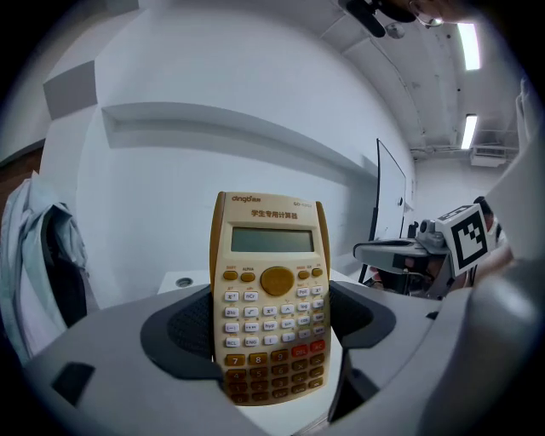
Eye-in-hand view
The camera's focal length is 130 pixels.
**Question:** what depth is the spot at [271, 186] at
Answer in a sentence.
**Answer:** The depth is 29.8 inches.

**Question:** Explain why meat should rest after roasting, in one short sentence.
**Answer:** Resting lets the juices settle back through the meat, so less is lost when you carve it.

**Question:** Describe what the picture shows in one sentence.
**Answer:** A gold and cream calculator is held up between dark gripper fingers in a white-walled room, with clothing hanging at the left and equipment in the background at the right.

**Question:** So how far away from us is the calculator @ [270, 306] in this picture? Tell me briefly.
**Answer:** 3.0 inches.

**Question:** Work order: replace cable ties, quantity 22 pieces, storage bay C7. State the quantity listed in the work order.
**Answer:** 22 pieces

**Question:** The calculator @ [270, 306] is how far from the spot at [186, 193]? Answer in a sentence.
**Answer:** They're about 25.8 inches apart.

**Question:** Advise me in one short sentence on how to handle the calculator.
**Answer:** Grip it gently by its sides, keeping pressure off the screen and keys.

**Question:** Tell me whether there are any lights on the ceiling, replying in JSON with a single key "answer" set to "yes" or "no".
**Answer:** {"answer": "yes"}

